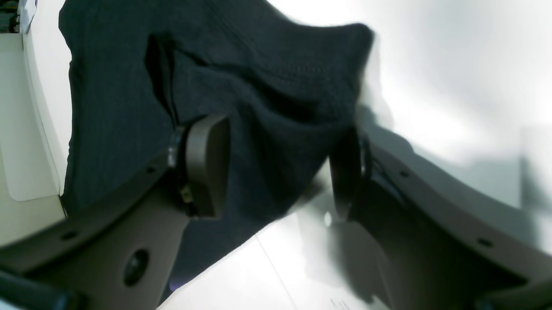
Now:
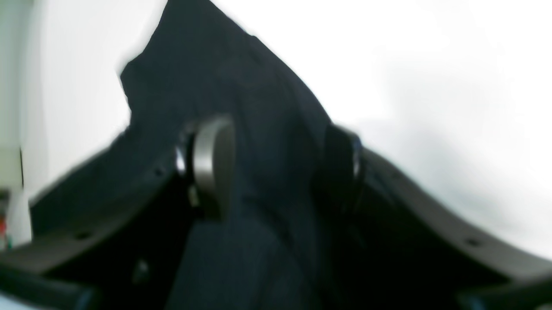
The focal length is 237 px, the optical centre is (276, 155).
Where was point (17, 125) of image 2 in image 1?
[46, 184]
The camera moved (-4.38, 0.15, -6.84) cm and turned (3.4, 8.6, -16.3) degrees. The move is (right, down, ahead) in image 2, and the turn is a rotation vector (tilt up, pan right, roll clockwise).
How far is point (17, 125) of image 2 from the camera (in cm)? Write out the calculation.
Same point in image 1: (46, 184)
Lens distortion: small
Without the rotation = (46, 184) rotated by (-3.4, -8.6, 16.3) degrees = (-36, 121)
Shift in x = -36 - 17 = -53 px
Pixels from centre = -36 - 276 = -312 px
Depth = (focal length · move right - pixels from centre · move ahead) / shift = (237 · (-4.38) - (-312) · (-6.84)) / (-53) = (-1038.06 - 2134.08) / (-53) = -3172.14 / (-53) = 59.9 cm
